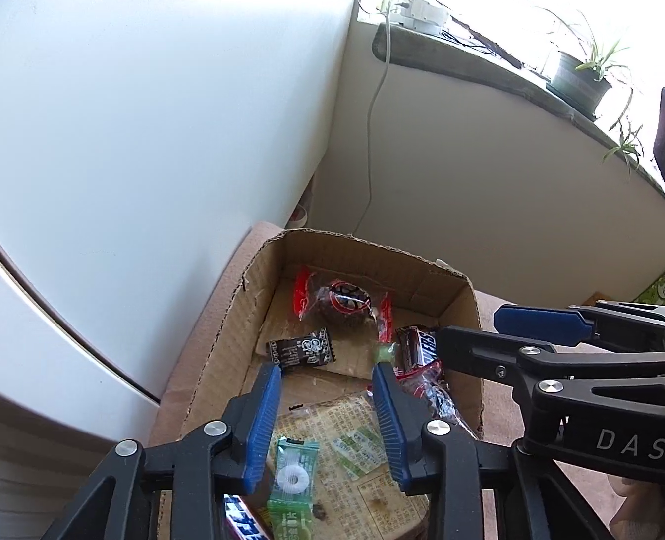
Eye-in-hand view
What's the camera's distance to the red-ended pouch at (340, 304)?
~23.0 cm
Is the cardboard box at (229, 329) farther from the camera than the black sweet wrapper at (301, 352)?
no
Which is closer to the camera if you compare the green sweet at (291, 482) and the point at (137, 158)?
the point at (137, 158)
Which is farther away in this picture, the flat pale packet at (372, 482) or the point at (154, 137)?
the flat pale packet at (372, 482)
